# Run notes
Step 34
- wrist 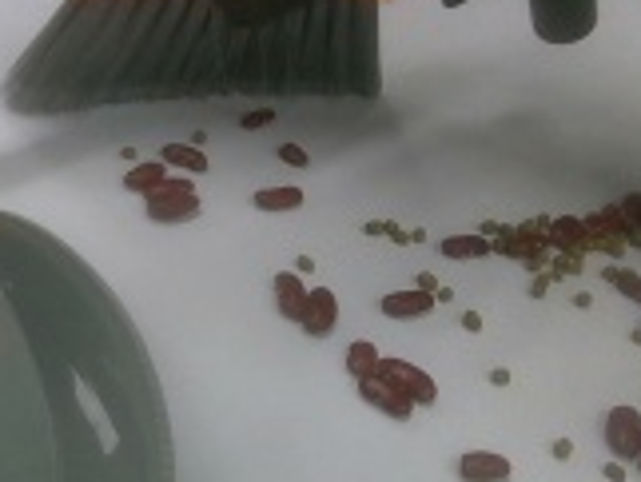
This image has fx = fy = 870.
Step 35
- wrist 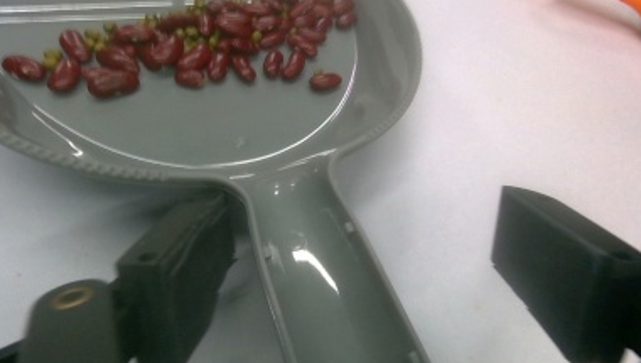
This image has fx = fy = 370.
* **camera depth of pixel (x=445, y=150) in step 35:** 0.165 meters
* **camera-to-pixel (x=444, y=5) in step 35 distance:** 0.227 meters
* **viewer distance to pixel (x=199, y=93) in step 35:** 0.156 meters
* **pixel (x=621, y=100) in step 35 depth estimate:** 0.216 meters
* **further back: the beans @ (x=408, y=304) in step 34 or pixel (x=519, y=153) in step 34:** Pixel (x=519, y=153) in step 34
